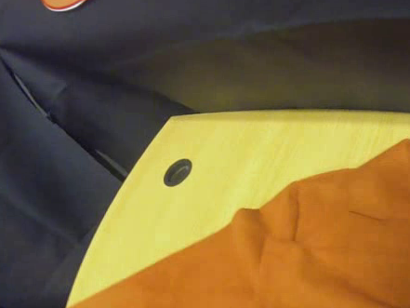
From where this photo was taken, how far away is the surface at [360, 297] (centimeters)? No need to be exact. 19 centimeters.
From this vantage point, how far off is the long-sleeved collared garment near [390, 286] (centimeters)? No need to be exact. 18 centimeters.
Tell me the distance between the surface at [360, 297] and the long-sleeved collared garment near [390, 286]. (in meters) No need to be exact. 0.03 meters.
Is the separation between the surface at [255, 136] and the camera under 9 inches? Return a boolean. False
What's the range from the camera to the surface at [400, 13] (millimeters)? 205 millimeters.
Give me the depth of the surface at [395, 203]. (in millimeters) 239 millimeters.
